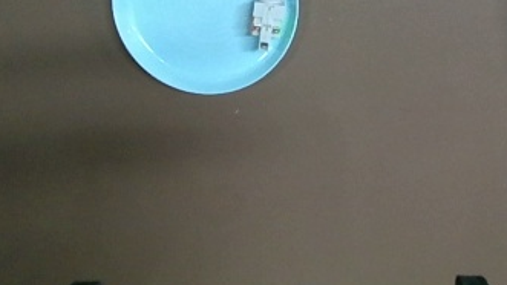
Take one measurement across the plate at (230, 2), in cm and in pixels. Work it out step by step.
Actual size: about 18.4 cm
Endpoints: (112, 2), (297, 2)
Size in pixels = 297 - 112 = 185 px
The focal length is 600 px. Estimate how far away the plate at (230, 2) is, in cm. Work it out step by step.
Distance from the camera = focal length * actual size / size in pixels = 600 * 18.4 / 185 = 59.7 cm
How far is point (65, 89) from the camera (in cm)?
62.3
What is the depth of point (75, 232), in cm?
66.6
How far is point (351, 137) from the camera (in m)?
0.65
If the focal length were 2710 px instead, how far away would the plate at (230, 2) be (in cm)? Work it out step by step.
Distance from the camera = focal length * actual size / size in pixels = 2710 * 18.4 / 185 = 269.5 cm
